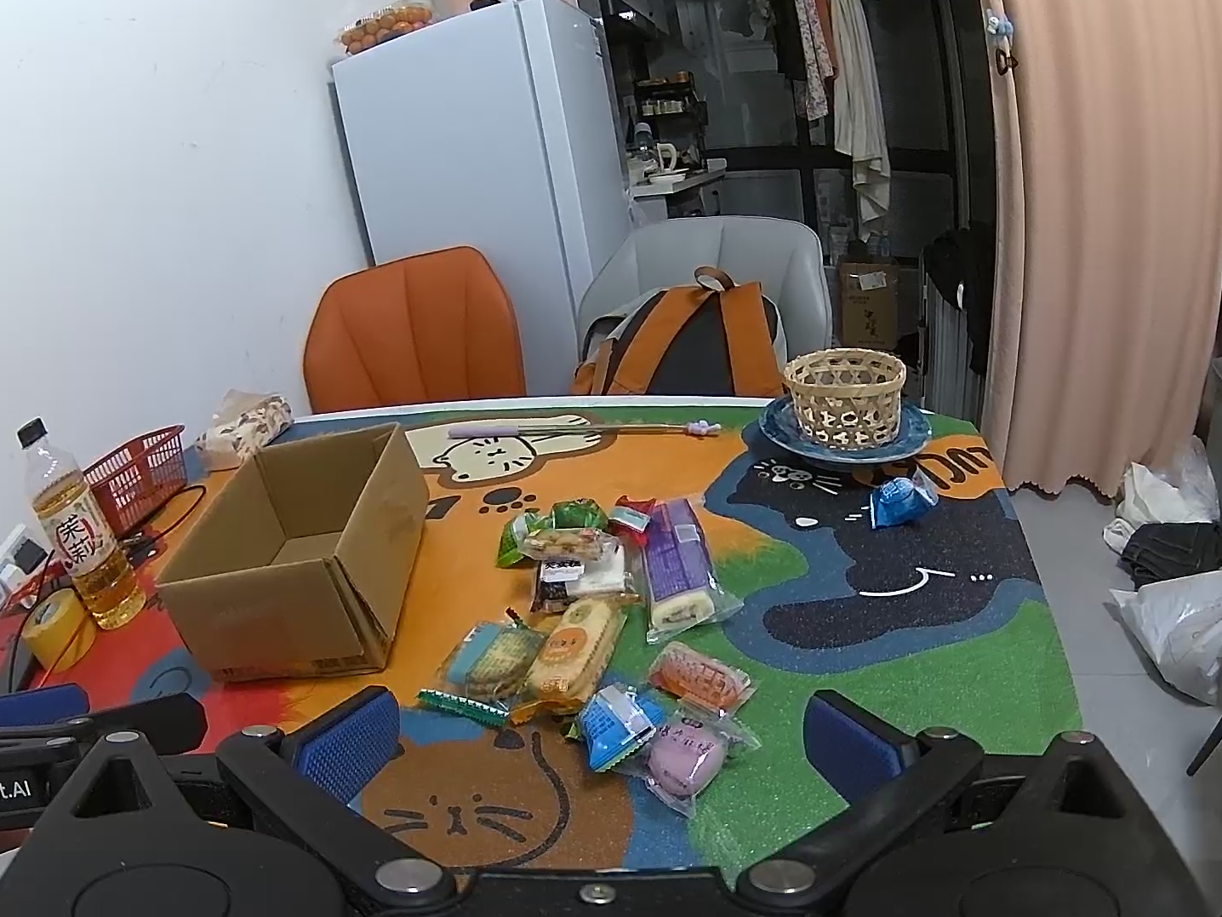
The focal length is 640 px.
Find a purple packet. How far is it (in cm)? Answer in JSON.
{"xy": [687, 758], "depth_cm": 30.1}
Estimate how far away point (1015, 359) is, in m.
1.418
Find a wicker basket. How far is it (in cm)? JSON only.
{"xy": [844, 396], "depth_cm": 49.8}
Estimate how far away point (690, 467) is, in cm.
59.4
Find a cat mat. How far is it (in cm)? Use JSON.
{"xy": [878, 660], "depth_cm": 36.0}
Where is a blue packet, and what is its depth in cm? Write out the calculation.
Location: (614, 724)
Edges: (587, 753), (647, 694)
Size in pixels = sqrt((647 - 587)^2 + (753 - 694)^2) = 84 px
Physical size ≈ 4.5 cm
Distance = focal length * physical size / size in pixels = 640 * 4.5 / 84 = 34.3 cm
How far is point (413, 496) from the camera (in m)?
0.515
